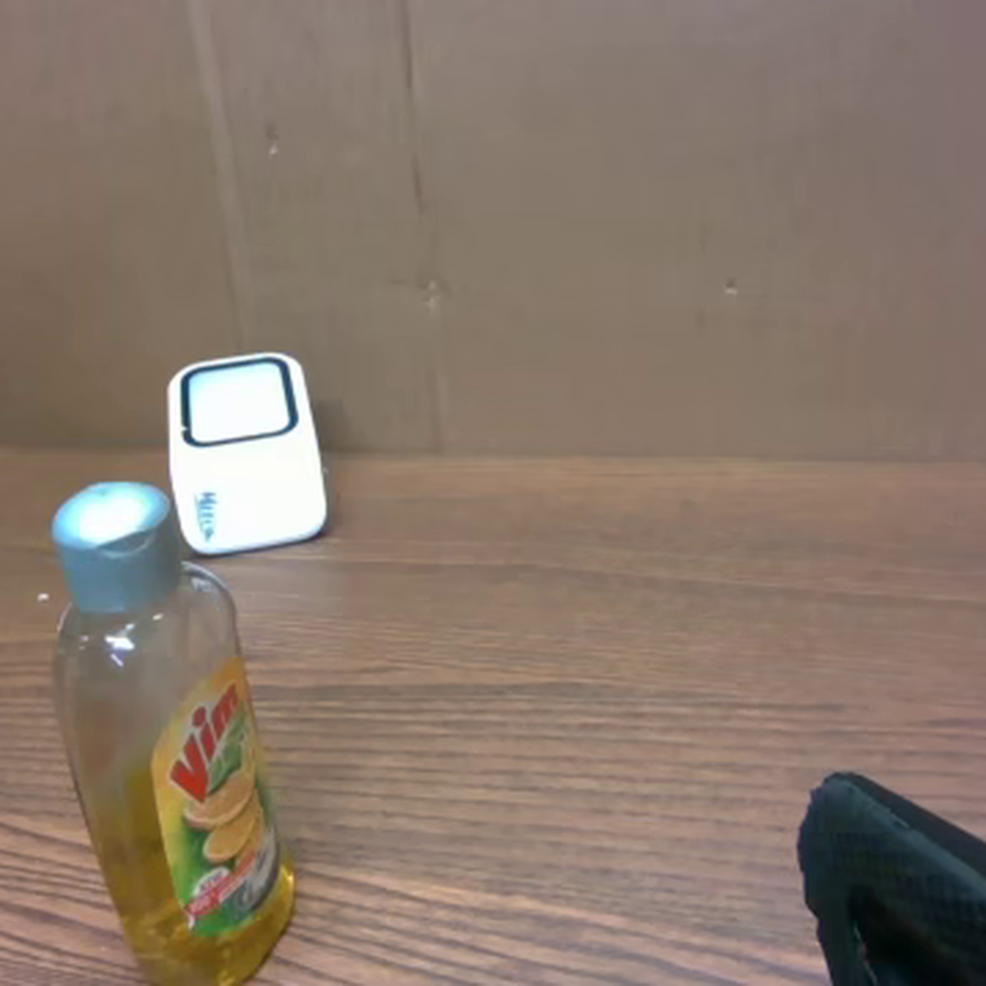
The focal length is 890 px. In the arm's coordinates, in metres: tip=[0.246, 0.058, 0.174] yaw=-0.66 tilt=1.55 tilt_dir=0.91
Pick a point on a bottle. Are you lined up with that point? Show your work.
Bottle: pixel (157, 724)
Spot straight below the gripper: below the image
Error right in the image ~ -0.069 m
Error up in the image ~ 0.116 m
Image right, in the arm's axes = (cos(yaw), sin(yaw)) = (cos(-0.66), sin(-0.66)) = (0.790, -0.613)
Image up, in the arm's axes = (-sin(yaw), cos(yaw)) = (0.613, 0.790)
Move = error right * image right + error up * image up = -0.069 * (0.790, -0.613) + 0.116 * (0.613, 0.790) = (0.017, 0.134) m
New position = tip + move = (0.246, 0.058) + (0.017, 0.134) = (0.263, 0.192) m
Distance to move = sqrt(0.017**2 + 0.134**2) = 0.135 m
Lined up (within 0.02 m)? 0.135 >= 0.02, so no
